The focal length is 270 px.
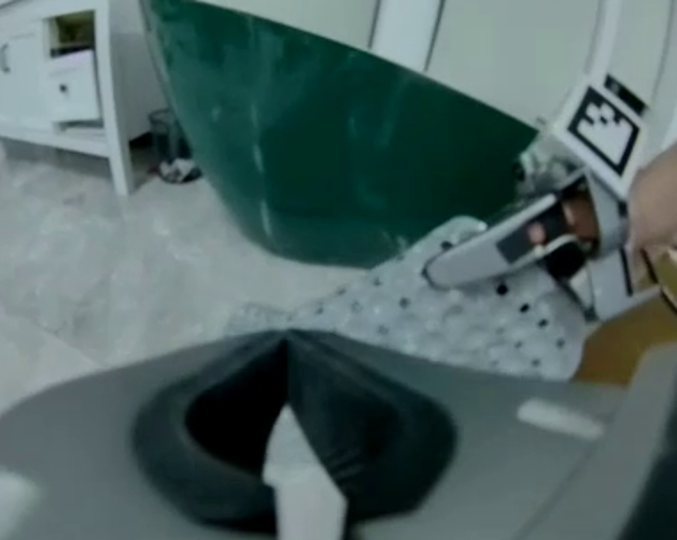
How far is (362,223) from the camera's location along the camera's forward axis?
659mm

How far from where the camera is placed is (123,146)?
64.5 cm

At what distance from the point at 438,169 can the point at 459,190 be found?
0.321 ft

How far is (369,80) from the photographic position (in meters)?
0.385

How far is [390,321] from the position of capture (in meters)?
0.202

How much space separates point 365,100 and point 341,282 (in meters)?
0.492

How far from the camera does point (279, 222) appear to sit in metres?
0.634

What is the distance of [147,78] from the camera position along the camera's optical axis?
0.649 meters

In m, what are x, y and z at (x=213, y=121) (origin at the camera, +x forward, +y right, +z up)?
(0.420, -0.237, 0.282)

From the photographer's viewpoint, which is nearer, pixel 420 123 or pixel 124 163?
pixel 420 123

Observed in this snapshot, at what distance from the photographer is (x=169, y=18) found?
0.862 ft

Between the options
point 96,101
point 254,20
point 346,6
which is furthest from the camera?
point 346,6

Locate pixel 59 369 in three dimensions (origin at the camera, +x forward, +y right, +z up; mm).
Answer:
(361, -524, -241)

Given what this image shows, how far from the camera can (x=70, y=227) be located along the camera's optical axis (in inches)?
22.76

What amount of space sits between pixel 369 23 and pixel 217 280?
1.188m

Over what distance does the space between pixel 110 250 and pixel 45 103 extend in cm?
64.4

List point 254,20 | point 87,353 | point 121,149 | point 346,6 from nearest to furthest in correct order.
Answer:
point 254,20, point 87,353, point 121,149, point 346,6

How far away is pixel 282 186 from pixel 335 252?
0.262 m

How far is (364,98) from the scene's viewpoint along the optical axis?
1.341ft

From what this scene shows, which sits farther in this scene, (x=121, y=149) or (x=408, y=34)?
(x=408, y=34)

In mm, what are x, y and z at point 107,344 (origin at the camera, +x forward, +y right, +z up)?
(440, -464, -186)

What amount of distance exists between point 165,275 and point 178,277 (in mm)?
34

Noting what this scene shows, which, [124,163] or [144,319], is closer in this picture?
[144,319]
